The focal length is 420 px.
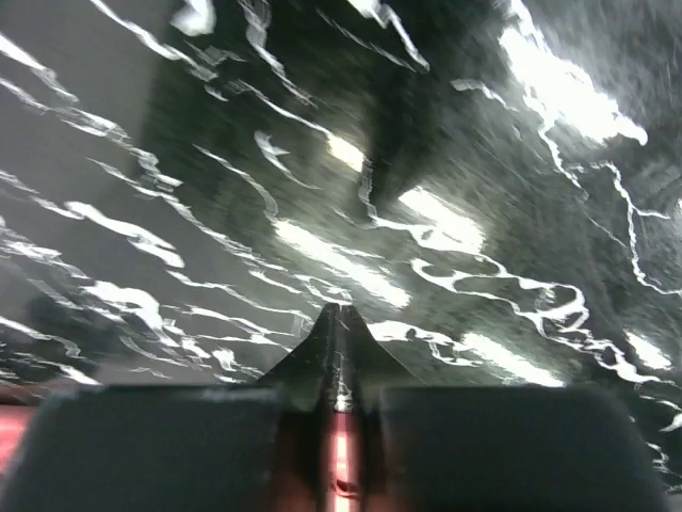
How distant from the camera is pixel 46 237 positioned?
205 millimetres

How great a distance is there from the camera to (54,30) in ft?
0.44

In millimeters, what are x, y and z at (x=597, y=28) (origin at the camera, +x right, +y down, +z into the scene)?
(66, -61, 109)

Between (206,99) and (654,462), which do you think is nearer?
(206,99)

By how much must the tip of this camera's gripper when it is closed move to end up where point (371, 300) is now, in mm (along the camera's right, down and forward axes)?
(14, -1, 44)

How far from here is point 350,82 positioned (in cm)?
13.0

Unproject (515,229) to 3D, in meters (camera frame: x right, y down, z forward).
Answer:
(0.063, -0.011, 0.154)

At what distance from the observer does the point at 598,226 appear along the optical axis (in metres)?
0.15

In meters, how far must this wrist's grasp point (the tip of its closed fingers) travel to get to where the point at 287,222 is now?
0.05

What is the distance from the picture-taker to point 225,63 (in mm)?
132

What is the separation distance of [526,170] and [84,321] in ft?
0.84

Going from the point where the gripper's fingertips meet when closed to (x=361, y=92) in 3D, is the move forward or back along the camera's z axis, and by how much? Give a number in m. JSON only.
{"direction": "back", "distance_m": 0.018}

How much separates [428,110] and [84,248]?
177mm

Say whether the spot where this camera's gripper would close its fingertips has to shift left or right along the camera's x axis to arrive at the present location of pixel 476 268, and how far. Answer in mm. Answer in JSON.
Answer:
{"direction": "right", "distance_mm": 55}

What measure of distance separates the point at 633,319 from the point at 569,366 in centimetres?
4.0

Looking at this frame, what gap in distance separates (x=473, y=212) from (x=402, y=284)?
47mm

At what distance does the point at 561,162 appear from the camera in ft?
0.44

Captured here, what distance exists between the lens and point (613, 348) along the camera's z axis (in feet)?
0.61

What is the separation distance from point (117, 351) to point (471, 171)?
24.4 centimetres

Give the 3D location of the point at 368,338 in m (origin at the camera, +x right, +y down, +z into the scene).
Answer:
(0.006, 0.021, 0.110)

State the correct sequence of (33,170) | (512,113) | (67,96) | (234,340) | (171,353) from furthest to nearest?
(171,353) > (234,340) > (33,170) > (67,96) > (512,113)

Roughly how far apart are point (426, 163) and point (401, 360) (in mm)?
115

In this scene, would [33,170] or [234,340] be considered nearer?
[33,170]

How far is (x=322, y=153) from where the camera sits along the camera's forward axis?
5.80 inches

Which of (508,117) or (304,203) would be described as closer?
(508,117)

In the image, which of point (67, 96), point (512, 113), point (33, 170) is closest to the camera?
point (512, 113)

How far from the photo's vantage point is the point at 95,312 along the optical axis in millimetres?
241
